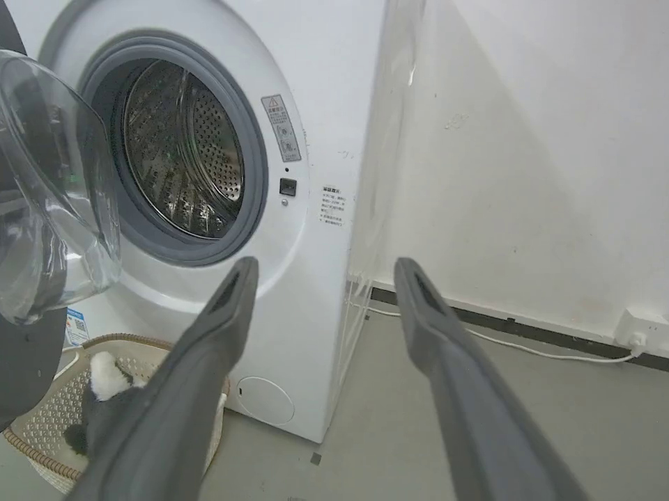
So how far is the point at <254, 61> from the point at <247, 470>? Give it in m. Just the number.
0.629
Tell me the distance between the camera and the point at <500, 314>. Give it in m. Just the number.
0.971
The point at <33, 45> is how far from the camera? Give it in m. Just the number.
0.449
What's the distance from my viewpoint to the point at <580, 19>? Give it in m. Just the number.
0.680
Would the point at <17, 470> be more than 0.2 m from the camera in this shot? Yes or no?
Yes
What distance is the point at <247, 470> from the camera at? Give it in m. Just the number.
0.574
